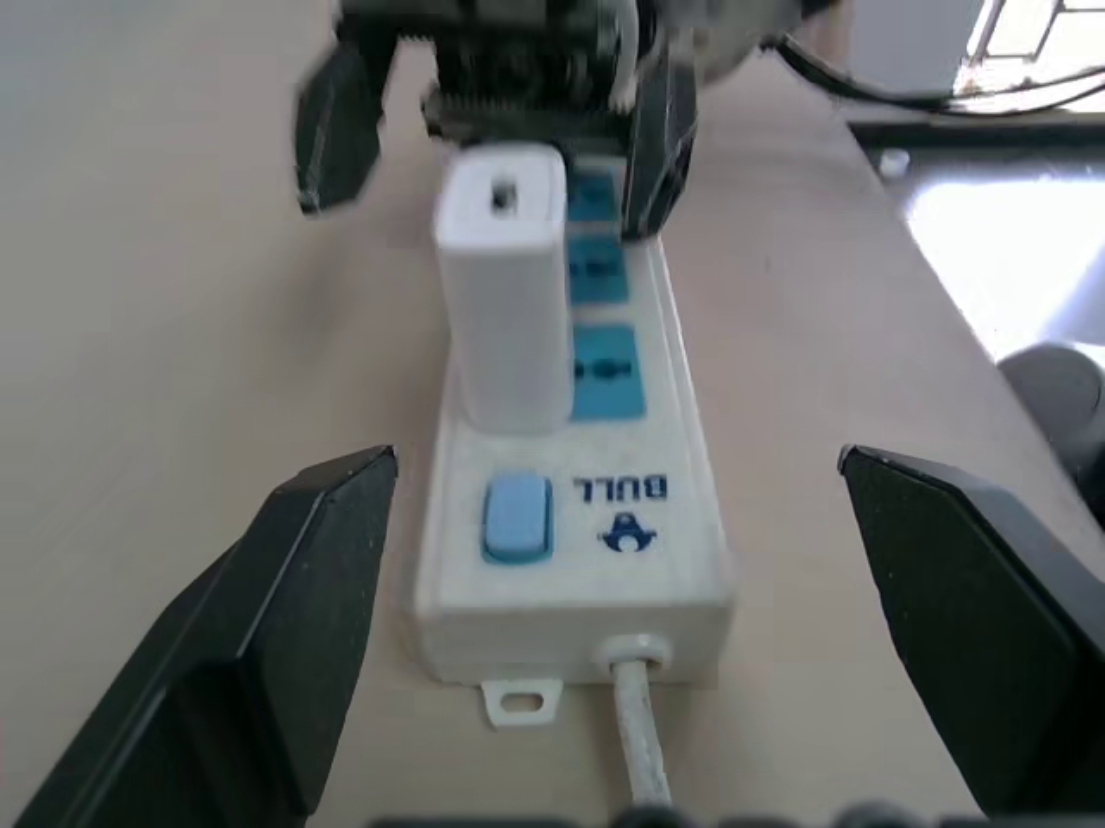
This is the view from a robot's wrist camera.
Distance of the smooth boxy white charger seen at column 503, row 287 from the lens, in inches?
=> 4.7 inches
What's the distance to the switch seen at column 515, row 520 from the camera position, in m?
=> 0.125 metres
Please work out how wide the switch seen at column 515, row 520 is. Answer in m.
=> 0.013 metres
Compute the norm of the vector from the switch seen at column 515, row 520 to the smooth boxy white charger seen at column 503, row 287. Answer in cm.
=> 4.2 centimetres
